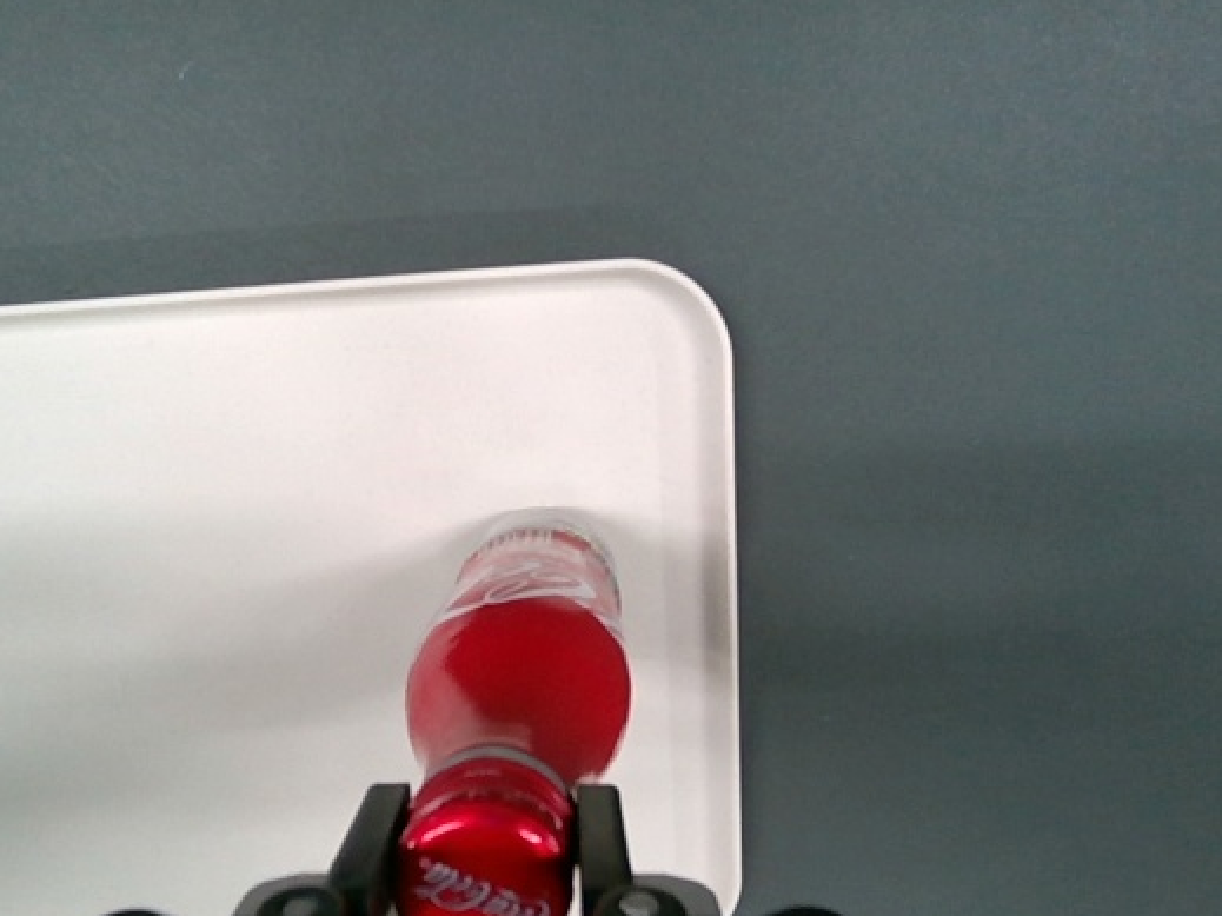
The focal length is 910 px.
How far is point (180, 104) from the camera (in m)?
0.294
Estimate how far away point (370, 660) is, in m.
0.341
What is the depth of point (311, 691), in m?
0.344
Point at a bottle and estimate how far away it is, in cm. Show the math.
Location: (519, 681)
Opposite edges: (406, 706), (604, 767)
Size in the image = √((604 - 406)² + (767 - 706)²) = 207 px
Physical size ≈ 4.4 cm
Distance = focal length × physical size / size in the image = 910 × 4.4 / 207 = 19.3 cm
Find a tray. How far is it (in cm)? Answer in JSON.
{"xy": [116, 556], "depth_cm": 33.1}
